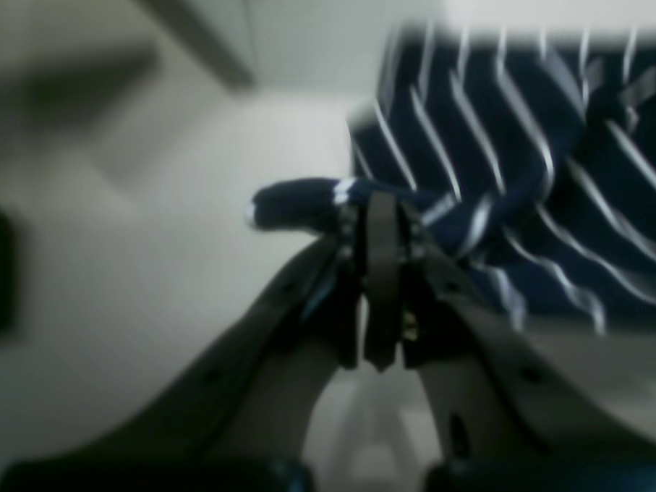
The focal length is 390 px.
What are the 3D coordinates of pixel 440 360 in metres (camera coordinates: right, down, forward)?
(0.024, 0.025, 0.082)

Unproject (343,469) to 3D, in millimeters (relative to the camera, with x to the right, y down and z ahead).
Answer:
(12, 153, 269)

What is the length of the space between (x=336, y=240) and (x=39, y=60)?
53.9 centimetres

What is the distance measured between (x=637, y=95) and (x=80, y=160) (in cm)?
48.0

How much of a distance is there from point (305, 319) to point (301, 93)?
29.4 centimetres

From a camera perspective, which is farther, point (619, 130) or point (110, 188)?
point (110, 188)

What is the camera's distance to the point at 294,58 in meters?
0.345

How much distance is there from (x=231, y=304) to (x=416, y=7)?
0.920 ft

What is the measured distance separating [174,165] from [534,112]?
0.998ft

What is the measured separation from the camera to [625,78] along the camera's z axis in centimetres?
22.3

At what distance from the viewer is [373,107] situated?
301 mm

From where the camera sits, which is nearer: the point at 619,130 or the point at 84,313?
the point at 619,130

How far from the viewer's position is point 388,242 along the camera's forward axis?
10.0cm

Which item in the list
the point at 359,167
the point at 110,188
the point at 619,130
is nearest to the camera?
the point at 619,130

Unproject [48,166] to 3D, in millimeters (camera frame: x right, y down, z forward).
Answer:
(-285, -83, 441)

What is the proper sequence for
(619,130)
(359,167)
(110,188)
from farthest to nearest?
(110,188) > (359,167) > (619,130)

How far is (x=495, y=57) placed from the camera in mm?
260

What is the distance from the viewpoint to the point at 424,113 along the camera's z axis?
27.2 centimetres

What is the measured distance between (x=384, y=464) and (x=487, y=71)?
273mm

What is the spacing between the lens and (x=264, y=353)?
0.226 feet

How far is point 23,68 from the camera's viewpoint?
1.601ft

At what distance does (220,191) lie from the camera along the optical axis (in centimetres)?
35.5

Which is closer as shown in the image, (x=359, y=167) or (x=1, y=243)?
(x=359, y=167)
